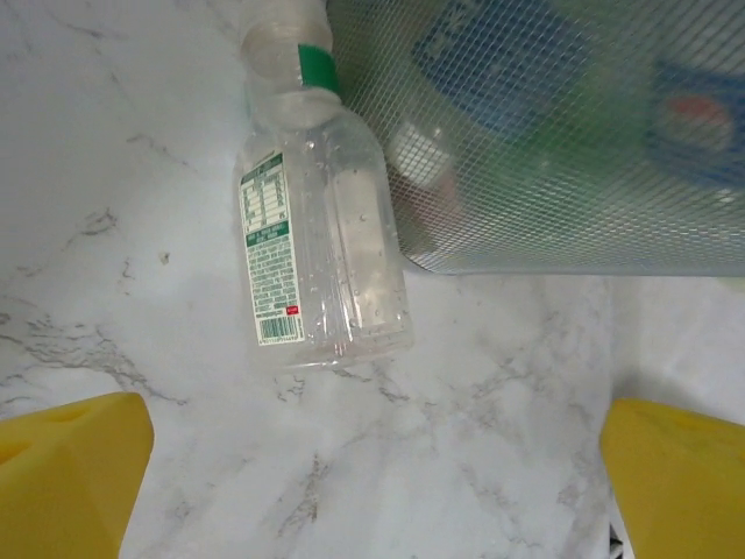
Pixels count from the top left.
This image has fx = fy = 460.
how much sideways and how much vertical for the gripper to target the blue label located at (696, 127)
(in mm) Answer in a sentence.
To center the blue label located at (696, 127) on the tool axis, the gripper moves 95 millimeters right and 45 millimeters up.
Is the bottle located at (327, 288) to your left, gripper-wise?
yep
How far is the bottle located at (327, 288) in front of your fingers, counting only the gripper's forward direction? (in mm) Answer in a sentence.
Along the tool axis, the bottle located at (327, 288) sits beyond the tool tip by 76 millimeters.
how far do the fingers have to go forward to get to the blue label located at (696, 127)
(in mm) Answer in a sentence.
For the fingertips to be even with the blue label located at (696, 127), the arm must advance 73 millimeters.
